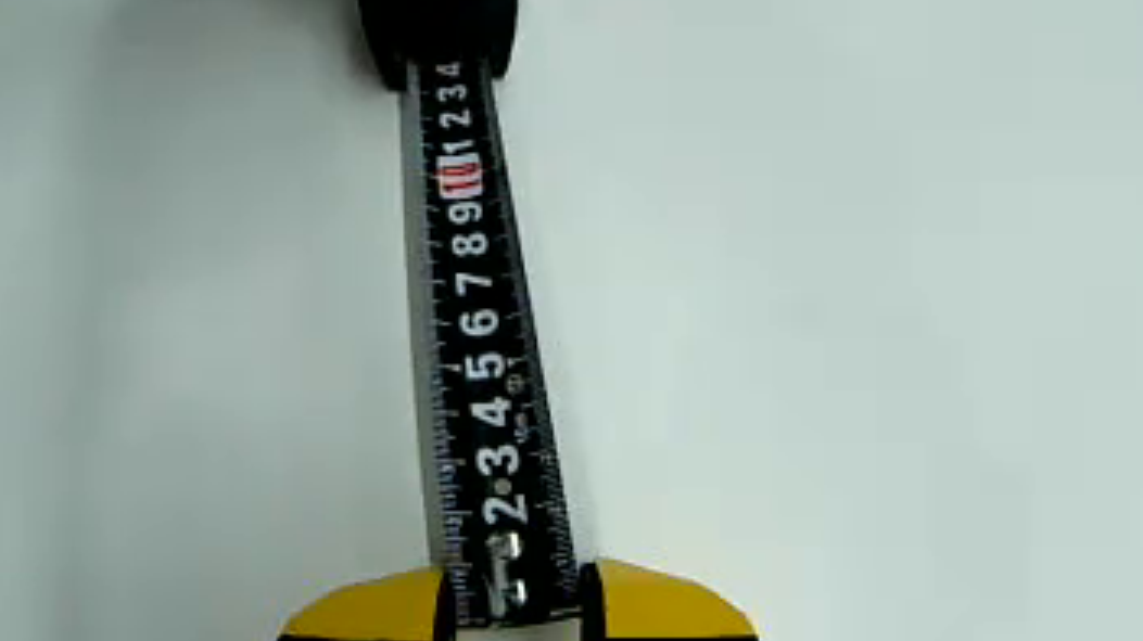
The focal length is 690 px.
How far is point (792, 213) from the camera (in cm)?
17.5
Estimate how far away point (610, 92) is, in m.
0.199
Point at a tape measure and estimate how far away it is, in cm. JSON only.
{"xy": [506, 554], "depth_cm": 11.5}
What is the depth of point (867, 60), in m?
0.210
